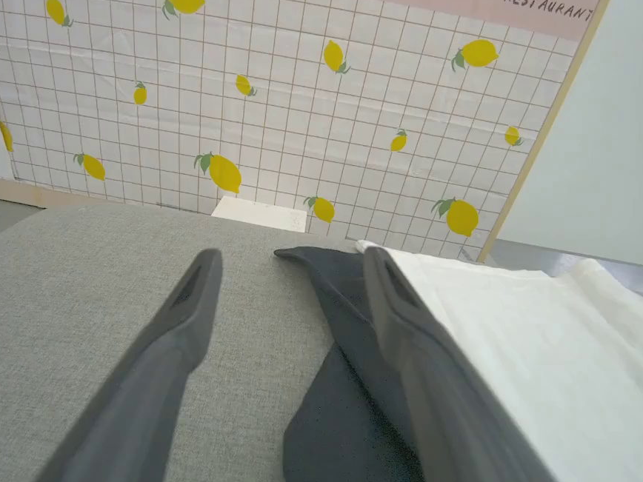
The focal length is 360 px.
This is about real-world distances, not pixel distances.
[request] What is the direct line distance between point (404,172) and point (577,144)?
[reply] 52.6cm
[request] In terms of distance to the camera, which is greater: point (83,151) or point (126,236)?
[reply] point (83,151)
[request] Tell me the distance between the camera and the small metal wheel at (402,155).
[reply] small metal wheel not found
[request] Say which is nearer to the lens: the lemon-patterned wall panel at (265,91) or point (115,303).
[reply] point (115,303)
